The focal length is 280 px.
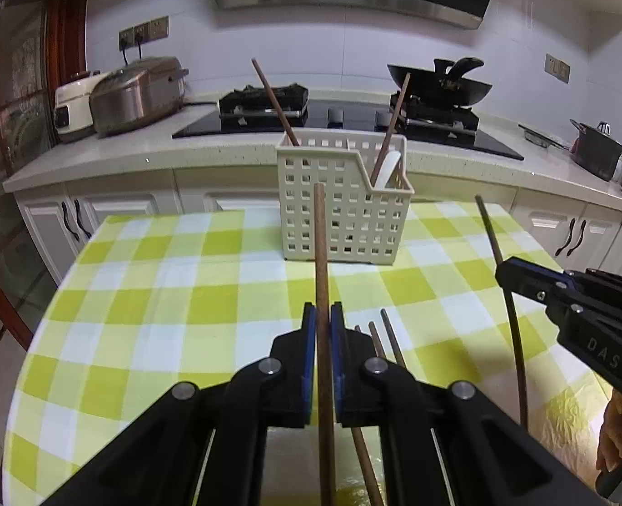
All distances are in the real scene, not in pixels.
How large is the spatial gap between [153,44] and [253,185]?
0.896 meters

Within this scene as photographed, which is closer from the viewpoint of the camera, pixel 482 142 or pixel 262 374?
pixel 262 374

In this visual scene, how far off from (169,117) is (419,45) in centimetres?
89.9

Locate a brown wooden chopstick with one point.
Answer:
(320, 243)

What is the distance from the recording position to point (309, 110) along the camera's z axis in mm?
686

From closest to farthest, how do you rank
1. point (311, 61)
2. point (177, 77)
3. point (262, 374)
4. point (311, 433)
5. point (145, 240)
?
point (262, 374)
point (311, 433)
point (145, 240)
point (177, 77)
point (311, 61)

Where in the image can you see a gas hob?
(266, 102)

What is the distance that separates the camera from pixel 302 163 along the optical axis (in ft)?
0.897

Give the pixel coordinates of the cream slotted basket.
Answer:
(342, 212)

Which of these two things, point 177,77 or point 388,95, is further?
point 388,95

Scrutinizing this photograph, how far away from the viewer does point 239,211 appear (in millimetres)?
453

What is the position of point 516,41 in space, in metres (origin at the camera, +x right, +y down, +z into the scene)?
(0.820, -0.848, 0.642)

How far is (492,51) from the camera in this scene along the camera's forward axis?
2.307 ft

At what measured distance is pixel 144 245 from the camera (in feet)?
1.243

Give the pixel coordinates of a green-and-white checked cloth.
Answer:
(152, 288)

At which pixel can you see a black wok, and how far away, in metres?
[442, 84], 0.515 metres

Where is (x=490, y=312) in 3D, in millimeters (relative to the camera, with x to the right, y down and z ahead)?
(216, 74, 282)

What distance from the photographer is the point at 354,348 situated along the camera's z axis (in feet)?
0.284

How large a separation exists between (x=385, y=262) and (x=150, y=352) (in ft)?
0.966

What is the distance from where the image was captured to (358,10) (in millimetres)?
689

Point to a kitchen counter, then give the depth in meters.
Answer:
(111,156), 0.462 meters

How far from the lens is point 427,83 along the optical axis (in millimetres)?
541

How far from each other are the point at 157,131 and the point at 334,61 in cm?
64.4
